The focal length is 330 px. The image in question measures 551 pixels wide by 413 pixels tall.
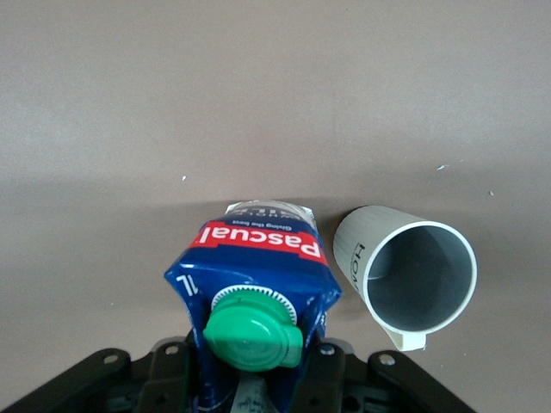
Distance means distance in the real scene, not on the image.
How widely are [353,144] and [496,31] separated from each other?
164 millimetres

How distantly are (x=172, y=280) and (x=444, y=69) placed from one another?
0.304 meters

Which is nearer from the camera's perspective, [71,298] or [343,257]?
[343,257]

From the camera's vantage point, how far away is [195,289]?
0.118 metres

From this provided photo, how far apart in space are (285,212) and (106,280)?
0.222m

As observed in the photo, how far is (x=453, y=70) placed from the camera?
0.987 feet

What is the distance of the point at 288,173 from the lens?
0.304 metres

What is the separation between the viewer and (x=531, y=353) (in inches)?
14.09

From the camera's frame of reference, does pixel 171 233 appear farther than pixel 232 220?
Yes

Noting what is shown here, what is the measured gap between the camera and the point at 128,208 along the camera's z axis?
297 mm

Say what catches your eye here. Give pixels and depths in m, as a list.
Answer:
- cup (417, 274): 0.290 m
- carton (255, 268): 0.117 m

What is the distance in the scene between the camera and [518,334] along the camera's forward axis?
353 millimetres

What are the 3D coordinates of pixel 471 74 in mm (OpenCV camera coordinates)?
(177, -124, 303)

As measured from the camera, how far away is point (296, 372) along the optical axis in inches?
4.74

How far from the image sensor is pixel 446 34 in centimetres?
29.5

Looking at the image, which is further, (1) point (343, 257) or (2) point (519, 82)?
(2) point (519, 82)

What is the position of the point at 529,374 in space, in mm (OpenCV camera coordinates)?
(274, 180, 362)

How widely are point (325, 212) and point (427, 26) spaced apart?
0.619ft
